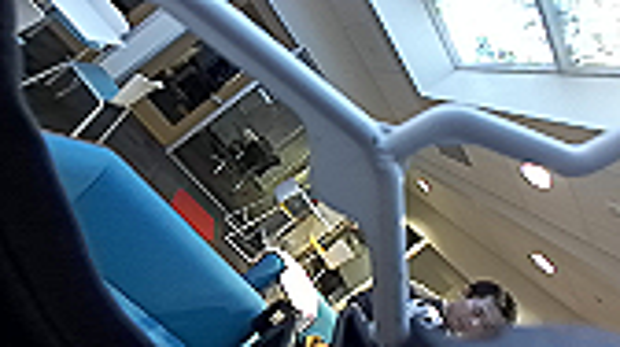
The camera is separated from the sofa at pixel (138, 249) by 128 cm.
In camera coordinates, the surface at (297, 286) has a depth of 240 cm.
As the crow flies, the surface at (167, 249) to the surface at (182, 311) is 29 cm.
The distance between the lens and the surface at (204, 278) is 138 cm.
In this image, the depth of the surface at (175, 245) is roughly 132 cm.
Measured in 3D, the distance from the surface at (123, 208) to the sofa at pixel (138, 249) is 17 cm.
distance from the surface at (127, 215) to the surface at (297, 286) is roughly 144 cm
